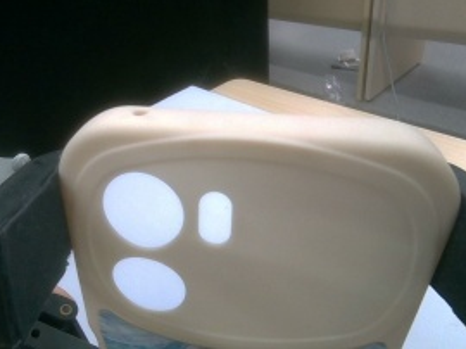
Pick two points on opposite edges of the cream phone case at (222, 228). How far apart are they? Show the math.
Physical span ≈ 8.1 cm
Endpoints: (70, 226), (448, 232)
Span in the image = √((448 − 70)² + (232 − 226)²) = 378 px
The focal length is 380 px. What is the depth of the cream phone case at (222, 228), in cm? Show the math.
Depth = focal length × physical span / span in the image = 380 × 8.1 / 378 = 8.1 cm
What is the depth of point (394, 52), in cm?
173.6
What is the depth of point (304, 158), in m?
0.072
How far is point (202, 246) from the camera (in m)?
0.083
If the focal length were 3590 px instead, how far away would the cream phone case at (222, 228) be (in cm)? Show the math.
Depth = focal length × physical span / span in the image = 3590 × 8.1 / 378 = 76.9 cm
